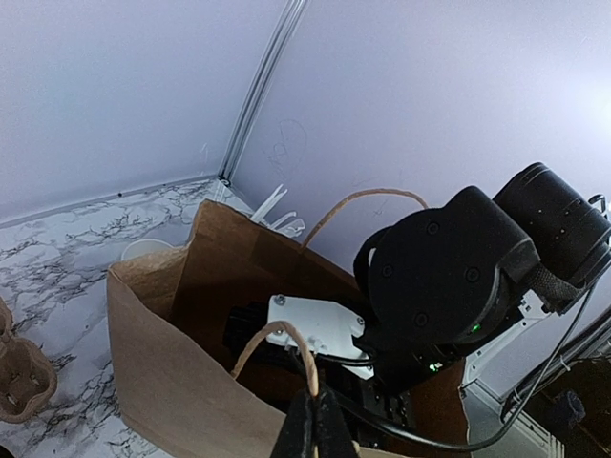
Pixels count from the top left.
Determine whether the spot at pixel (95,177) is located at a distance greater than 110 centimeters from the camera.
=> No.
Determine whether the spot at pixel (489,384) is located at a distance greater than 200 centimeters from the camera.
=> No.
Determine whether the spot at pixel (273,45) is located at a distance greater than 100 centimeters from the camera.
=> No.
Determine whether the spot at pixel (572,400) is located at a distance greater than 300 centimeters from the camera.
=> No.
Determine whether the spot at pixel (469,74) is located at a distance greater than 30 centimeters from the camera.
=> Yes.
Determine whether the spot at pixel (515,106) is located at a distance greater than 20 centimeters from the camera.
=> Yes.
